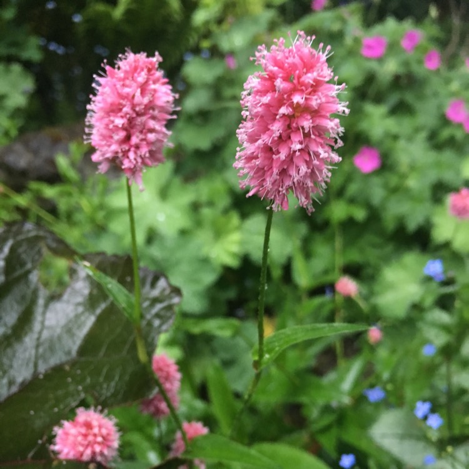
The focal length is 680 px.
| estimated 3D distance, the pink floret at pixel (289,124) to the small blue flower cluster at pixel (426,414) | 180 millimeters |
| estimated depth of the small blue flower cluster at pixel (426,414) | 306 millimeters |
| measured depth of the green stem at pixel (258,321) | 209 millimeters |
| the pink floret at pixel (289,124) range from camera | 183 millimeters |
